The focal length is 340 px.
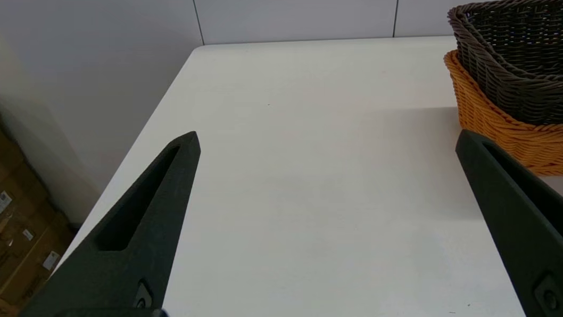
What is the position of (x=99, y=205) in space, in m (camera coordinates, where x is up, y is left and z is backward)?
(-0.051, 0.196, -0.385)

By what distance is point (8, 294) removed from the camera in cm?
92.7

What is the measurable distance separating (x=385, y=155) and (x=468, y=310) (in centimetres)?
20.0

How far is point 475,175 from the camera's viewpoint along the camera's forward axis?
109mm

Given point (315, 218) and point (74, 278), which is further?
point (315, 218)

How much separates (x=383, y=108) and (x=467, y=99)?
12.5cm

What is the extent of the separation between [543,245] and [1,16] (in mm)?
880

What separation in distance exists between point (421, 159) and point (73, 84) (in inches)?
28.63

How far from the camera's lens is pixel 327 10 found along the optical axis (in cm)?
65.8

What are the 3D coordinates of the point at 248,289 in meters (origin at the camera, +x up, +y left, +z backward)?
(-0.114, 0.028, -0.303)

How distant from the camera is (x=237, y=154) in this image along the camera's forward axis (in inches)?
17.34

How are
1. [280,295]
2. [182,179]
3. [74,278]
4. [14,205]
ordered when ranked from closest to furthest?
[74,278] < [182,179] < [280,295] < [14,205]

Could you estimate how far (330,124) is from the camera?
475 mm

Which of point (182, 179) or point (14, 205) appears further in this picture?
point (14, 205)

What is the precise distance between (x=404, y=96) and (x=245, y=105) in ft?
0.807

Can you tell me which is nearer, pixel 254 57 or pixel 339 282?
pixel 339 282

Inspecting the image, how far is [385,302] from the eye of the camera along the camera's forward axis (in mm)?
281

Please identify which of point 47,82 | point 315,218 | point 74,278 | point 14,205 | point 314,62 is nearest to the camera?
point 74,278

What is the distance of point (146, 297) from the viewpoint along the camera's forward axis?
3.12 inches

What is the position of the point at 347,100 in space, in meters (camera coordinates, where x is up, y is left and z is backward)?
(0.088, -0.102, -0.521)

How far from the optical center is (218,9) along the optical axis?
662 millimetres

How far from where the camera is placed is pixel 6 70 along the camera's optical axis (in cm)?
75.0

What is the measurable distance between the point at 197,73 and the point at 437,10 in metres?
0.479
